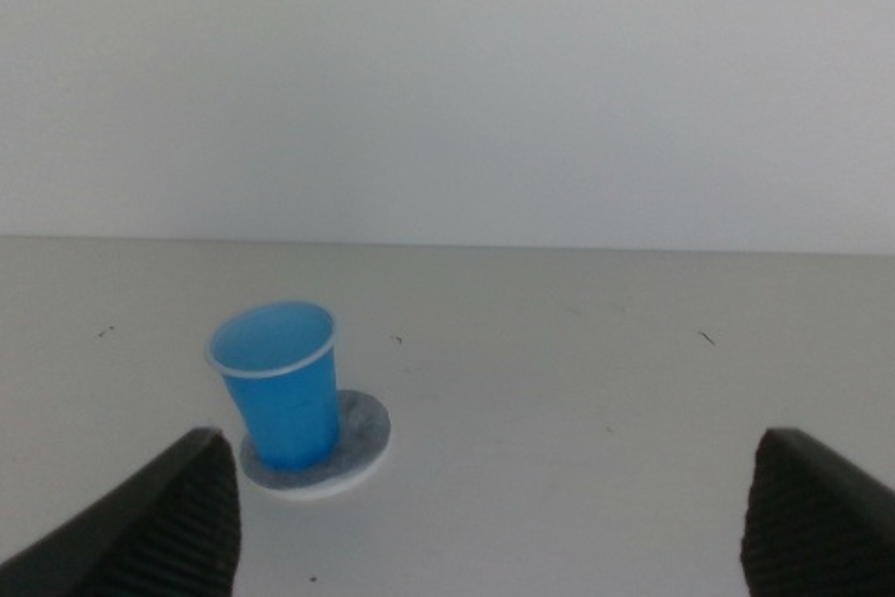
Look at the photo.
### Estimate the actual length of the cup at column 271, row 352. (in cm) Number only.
9.1

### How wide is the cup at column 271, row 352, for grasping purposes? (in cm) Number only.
5.5

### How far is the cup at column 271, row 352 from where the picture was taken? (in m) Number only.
0.488

